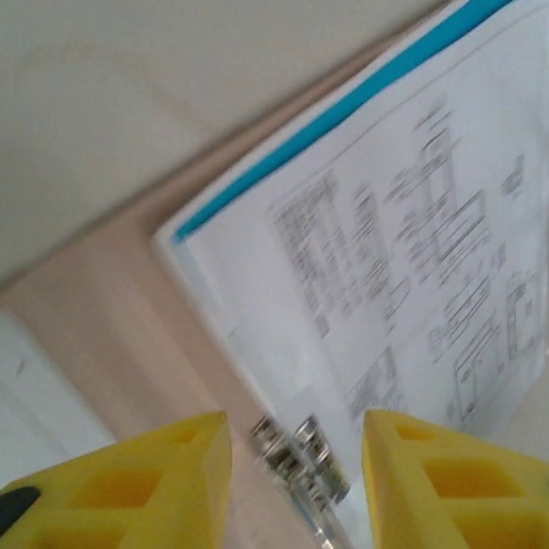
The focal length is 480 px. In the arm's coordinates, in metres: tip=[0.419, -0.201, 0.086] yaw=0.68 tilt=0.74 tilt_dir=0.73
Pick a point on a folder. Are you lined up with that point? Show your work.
Folder: at (264, 255)
Spot straight below the gripper: (147, 313)
Error right in the picture ≈ 0.041 m
Error up in the picture ≈ 0.006 m
Picture right, in the arm's axes = (cos(yaw), sin(yaw)) = (cos(0.68), sin(0.68)) = (0.778, 0.629)
Picture up, in the arm's axes = (-sin(yaw), cos(yaw)) = (-0.629, 0.778)
Move = error right · picture right + error up · picture up = 0.041 · (0.778, 0.629) + 0.006 · (-0.629, 0.778) = (0.028, 0.030) m
Goal = tip + move = (0.419, -0.201) + (0.028, 0.030) = (0.447, -0.171) m
Distance to move = √(0.028² + 0.030²) = 0.041 m
Lined up (within 0.02 m)? 0.041 ≥ 0.02, so no
